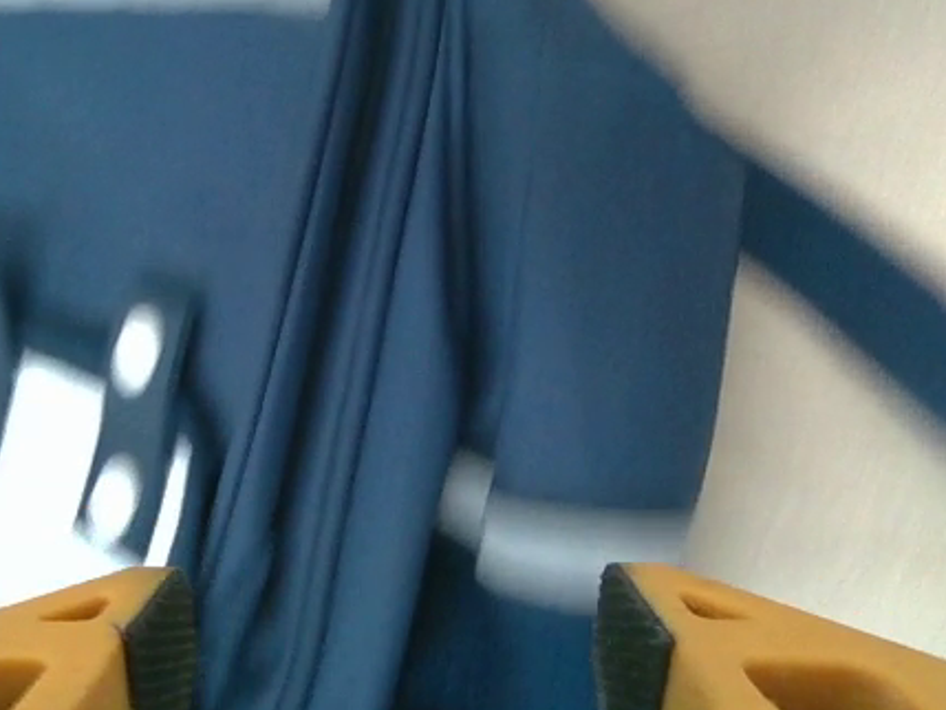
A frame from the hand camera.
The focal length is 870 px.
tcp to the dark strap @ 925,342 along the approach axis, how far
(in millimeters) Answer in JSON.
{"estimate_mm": 93}
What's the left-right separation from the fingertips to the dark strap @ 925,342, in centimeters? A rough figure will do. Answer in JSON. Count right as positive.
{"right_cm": 11}
